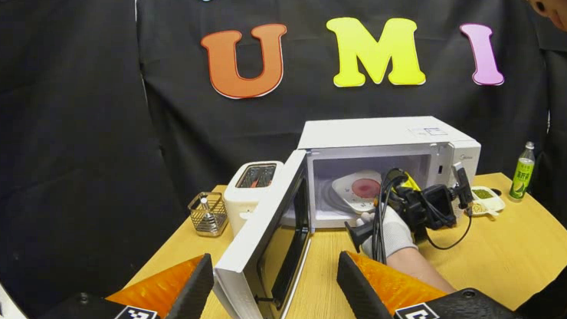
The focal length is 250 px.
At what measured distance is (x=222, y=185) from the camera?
32.51 inches

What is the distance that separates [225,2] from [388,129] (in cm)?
73.1

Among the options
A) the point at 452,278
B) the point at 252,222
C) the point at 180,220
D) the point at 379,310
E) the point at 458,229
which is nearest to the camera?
the point at 379,310

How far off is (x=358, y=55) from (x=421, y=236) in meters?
0.664

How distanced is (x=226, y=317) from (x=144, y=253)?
630 millimetres

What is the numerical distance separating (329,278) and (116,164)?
2.447 feet

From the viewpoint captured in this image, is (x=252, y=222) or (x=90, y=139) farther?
(x=90, y=139)

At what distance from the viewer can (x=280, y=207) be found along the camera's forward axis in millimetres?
302

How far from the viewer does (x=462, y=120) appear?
0.726 m

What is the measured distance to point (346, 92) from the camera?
77.1cm

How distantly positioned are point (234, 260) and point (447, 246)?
0.479 metres

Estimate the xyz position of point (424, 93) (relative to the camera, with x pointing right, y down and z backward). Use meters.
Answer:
(0.499, -0.259, -0.732)

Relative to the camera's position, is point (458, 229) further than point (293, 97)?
No

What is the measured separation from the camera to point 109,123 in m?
0.655

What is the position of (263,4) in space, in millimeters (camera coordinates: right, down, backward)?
(-66, -609, -687)

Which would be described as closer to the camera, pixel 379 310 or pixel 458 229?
pixel 379 310

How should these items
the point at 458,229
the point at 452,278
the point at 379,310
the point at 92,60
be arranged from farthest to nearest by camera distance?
1. the point at 92,60
2. the point at 458,229
3. the point at 452,278
4. the point at 379,310

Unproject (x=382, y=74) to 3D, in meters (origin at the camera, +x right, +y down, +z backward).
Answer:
(0.338, -0.325, -0.738)

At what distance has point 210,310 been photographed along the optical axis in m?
0.347

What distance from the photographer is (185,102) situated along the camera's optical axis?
80.2 cm

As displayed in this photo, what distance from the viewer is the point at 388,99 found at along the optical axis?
76.1 centimetres

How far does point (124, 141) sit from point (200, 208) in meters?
0.407

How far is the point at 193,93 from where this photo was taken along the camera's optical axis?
79.2 cm
